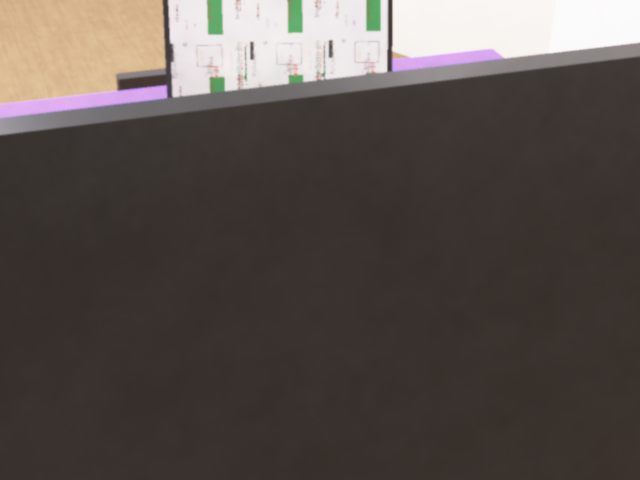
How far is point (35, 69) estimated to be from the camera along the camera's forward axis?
13.177 ft

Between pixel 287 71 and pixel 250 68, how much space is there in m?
0.059

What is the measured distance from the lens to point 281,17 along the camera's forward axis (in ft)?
5.609

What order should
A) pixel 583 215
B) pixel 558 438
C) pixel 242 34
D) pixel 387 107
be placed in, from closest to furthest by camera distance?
pixel 387 107
pixel 583 215
pixel 558 438
pixel 242 34

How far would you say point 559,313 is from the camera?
0.753m

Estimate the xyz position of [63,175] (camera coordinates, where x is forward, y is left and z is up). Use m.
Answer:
(0.568, 0.132, 0.033)

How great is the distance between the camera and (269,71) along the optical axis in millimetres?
1729

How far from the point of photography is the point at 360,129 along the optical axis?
618mm

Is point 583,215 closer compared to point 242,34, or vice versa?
point 583,215

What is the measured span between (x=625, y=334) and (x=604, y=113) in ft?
0.621

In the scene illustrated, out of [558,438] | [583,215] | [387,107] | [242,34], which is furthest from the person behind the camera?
[242,34]

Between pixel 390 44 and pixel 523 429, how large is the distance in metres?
1.047

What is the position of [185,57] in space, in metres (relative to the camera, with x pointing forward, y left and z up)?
(1.703, 0.208, 0.283)

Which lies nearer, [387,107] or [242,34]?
[387,107]

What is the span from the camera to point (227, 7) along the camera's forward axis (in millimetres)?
1693

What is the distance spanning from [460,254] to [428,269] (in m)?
0.023

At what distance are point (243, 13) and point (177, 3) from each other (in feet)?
0.335

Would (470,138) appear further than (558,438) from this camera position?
No

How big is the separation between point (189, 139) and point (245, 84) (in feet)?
3.814

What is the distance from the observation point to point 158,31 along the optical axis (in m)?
4.376

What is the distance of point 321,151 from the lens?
61.7 centimetres

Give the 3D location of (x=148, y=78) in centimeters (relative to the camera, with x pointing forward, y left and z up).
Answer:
(324.4, 50.6, 47.6)

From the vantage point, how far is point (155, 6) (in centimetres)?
461.5
